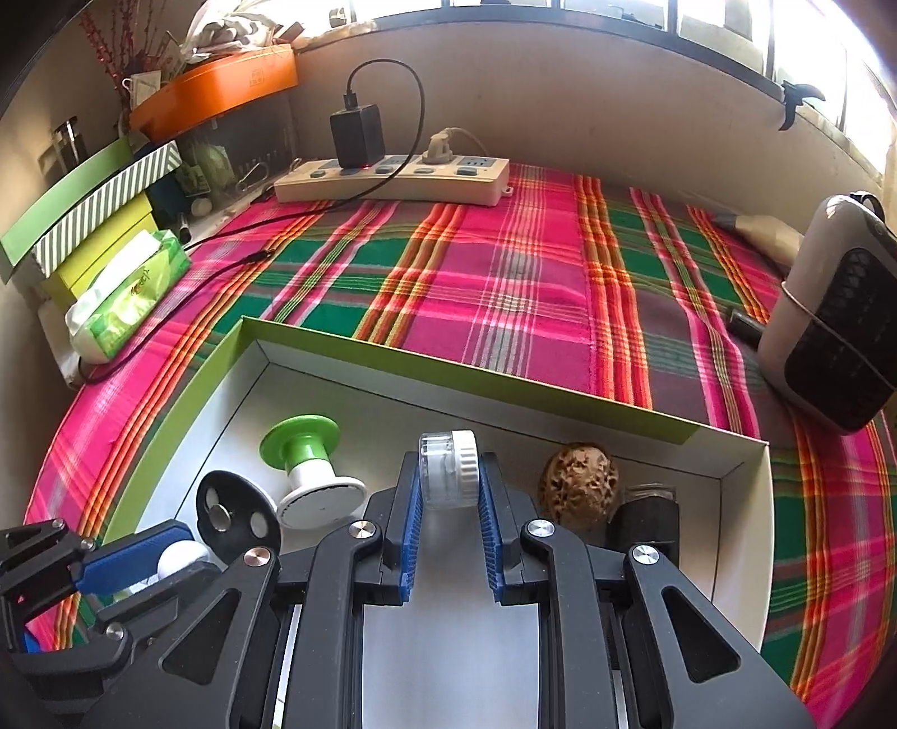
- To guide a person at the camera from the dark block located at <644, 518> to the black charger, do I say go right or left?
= left
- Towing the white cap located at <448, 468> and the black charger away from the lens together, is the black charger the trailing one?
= no
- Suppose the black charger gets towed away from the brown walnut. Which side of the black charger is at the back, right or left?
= right
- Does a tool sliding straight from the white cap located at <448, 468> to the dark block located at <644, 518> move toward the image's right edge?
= yes
